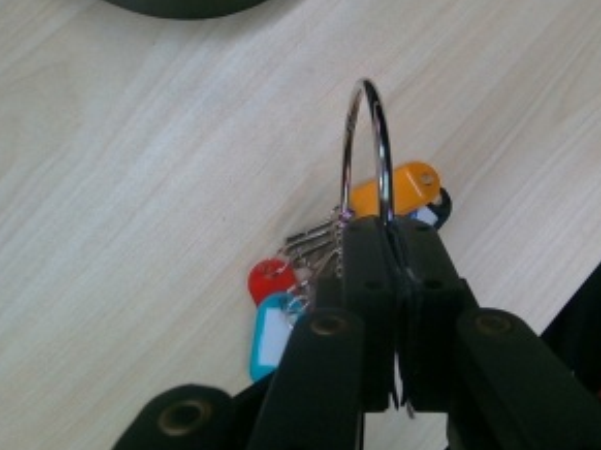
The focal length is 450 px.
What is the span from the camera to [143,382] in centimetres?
20.9

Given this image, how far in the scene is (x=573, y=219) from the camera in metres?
0.222

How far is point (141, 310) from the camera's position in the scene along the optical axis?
0.680ft

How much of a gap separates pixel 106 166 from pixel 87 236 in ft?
0.103

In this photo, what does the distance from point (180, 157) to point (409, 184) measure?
0.101 meters

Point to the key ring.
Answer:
(366, 147)

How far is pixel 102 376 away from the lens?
208 mm

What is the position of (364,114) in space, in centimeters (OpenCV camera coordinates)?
(3.0, -5.2, 20.9)

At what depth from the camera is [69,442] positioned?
208mm

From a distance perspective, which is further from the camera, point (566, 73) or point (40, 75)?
point (566, 73)

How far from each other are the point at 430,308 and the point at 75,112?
18.0 cm

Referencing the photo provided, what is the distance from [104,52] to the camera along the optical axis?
198 mm

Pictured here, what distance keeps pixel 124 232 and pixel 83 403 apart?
79 mm

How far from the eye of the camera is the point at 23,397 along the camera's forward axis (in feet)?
0.674

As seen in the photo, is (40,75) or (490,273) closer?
(40,75)

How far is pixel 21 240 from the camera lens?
0.658 feet

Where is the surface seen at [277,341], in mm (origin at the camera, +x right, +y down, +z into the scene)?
(-9, 51, 199)
